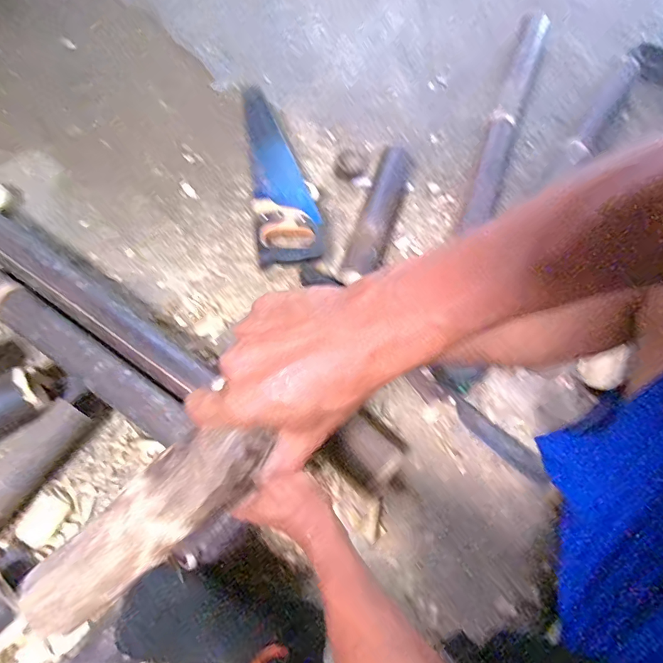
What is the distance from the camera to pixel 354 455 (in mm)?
607

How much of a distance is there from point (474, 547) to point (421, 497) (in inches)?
3.68

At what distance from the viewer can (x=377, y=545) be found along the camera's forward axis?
1.976 ft

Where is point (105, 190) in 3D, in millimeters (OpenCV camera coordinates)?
(-390, -244, 770)

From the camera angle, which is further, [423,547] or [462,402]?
[462,402]

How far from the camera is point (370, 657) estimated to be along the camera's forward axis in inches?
13.05

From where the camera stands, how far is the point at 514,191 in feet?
2.942

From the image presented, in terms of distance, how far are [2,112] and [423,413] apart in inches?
36.28

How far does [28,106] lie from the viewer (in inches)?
32.90

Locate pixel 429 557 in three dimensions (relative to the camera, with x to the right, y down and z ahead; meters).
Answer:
(0.132, 0.306, 0.602)

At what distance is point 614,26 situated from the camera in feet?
3.683

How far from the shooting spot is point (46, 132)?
0.812 meters

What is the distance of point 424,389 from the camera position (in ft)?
2.277

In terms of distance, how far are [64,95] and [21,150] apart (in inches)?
6.38

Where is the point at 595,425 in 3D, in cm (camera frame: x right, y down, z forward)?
(28.9, 10.3, 48.7)

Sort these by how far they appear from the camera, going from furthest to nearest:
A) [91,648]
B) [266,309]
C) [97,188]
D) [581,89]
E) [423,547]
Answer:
[581,89]
[97,188]
[423,547]
[91,648]
[266,309]

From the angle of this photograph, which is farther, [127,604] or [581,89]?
[581,89]

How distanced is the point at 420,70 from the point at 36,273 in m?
0.873

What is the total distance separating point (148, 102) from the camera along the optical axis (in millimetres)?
876

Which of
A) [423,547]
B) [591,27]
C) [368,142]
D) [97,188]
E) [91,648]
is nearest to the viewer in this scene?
[91,648]

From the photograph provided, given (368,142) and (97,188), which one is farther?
(368,142)

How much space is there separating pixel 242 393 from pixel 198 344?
455 mm

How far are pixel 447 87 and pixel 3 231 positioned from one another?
90.3 centimetres
